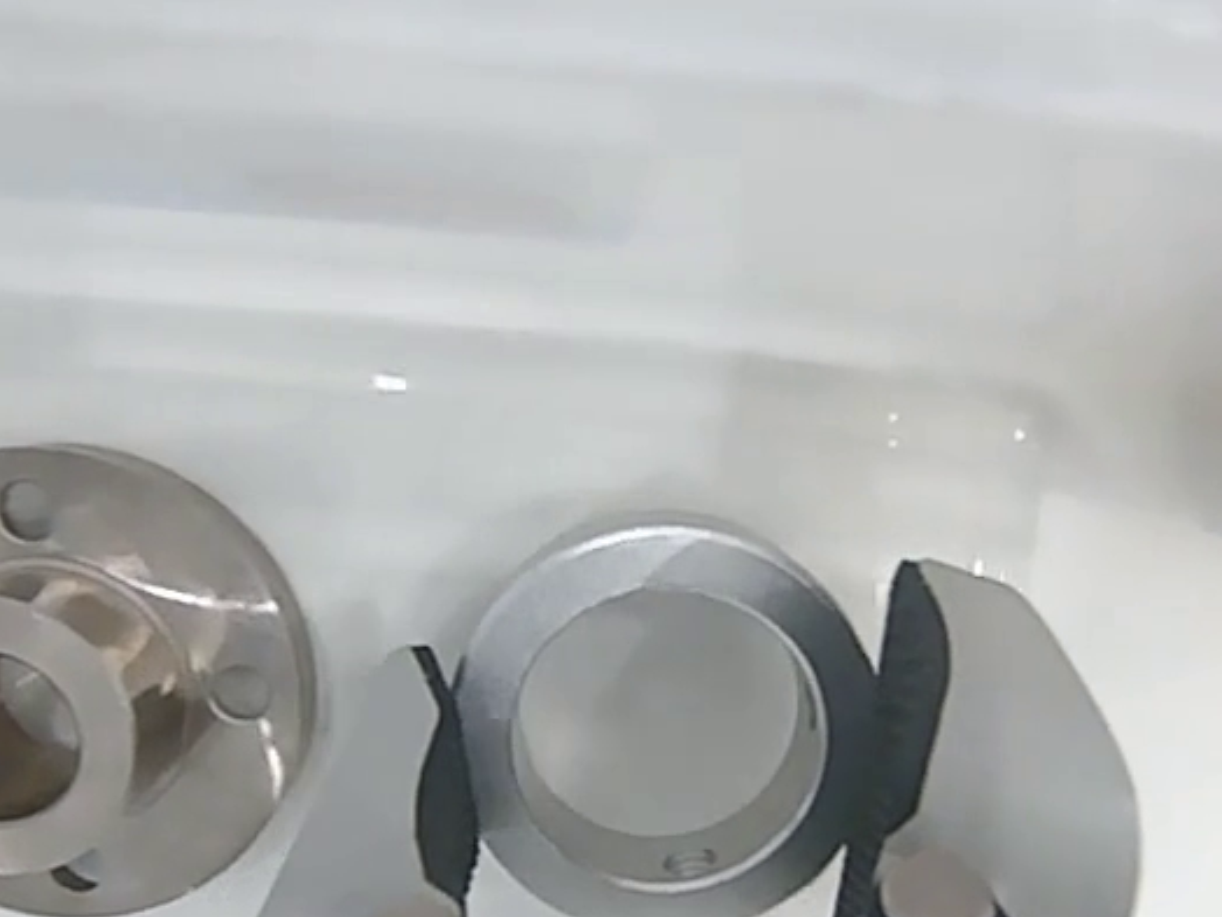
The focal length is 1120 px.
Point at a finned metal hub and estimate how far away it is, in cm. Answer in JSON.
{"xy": [52, 661], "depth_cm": 12.2}
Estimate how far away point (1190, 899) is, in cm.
16.5
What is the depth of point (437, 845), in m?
0.10
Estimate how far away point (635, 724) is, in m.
0.15
